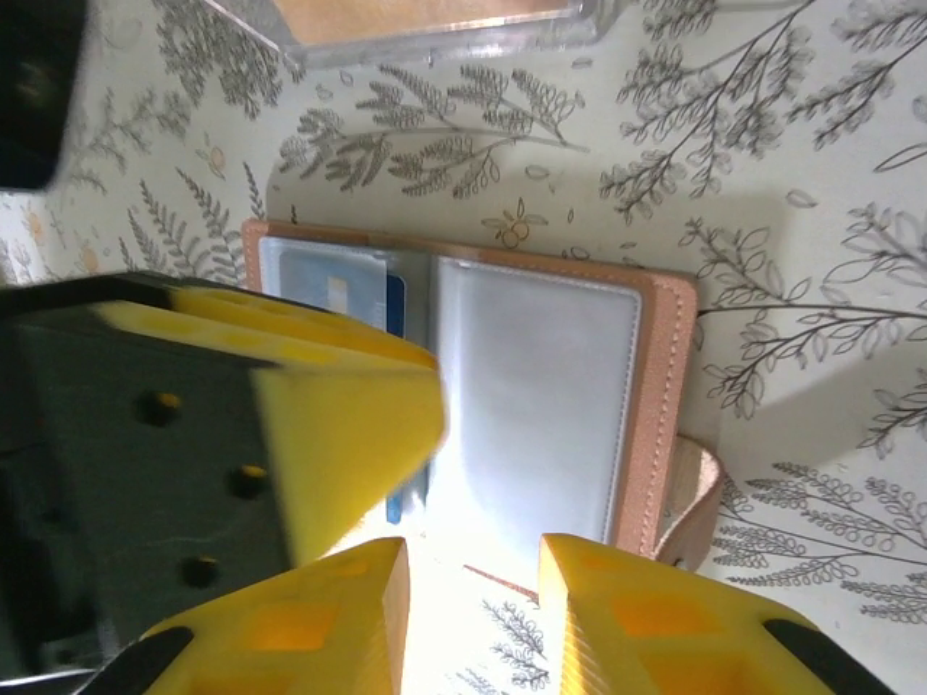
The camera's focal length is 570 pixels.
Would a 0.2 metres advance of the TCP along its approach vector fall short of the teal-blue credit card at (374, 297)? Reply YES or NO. NO
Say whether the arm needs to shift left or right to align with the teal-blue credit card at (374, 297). left
